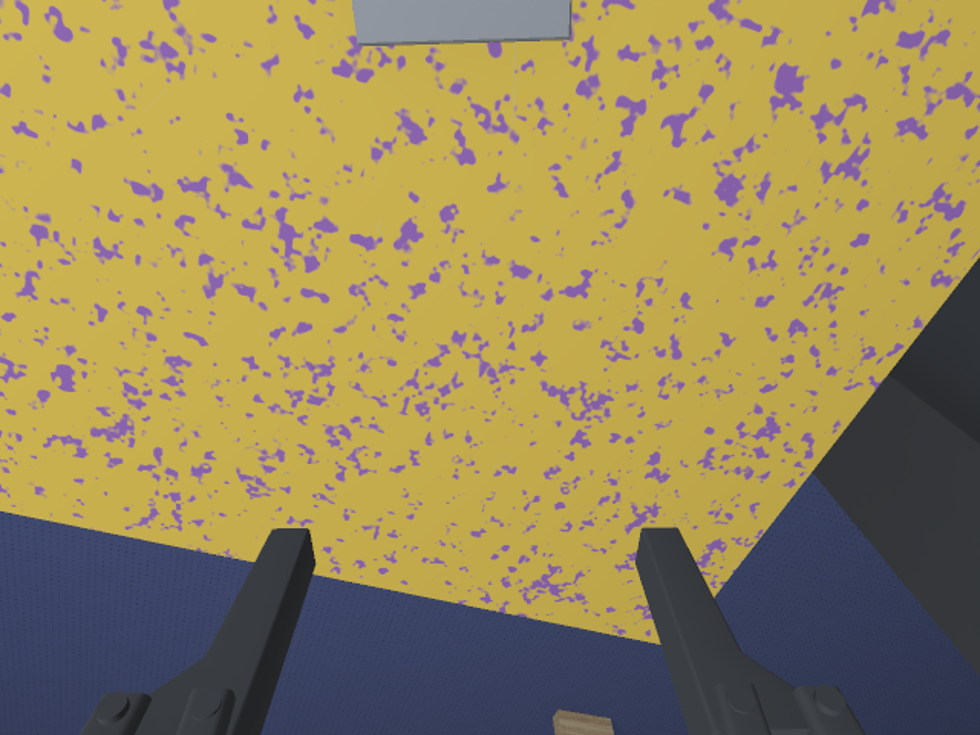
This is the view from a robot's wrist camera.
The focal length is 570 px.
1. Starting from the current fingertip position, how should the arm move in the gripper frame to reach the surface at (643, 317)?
Right by 6.9 centimetres, then up by 0.8 centimetres, then forward by 11.7 centimetres.
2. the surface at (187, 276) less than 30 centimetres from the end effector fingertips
Yes.
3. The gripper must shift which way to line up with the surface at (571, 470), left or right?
Right.
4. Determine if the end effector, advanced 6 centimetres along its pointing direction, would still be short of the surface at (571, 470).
Yes.
